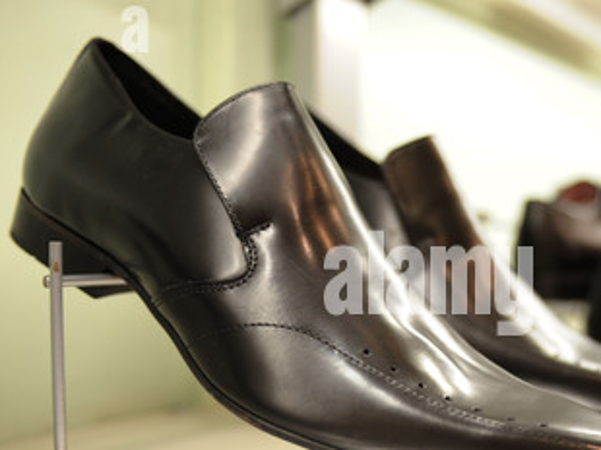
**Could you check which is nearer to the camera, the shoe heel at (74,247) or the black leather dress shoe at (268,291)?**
black leather dress shoe

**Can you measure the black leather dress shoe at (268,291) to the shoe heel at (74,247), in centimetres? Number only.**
12.2

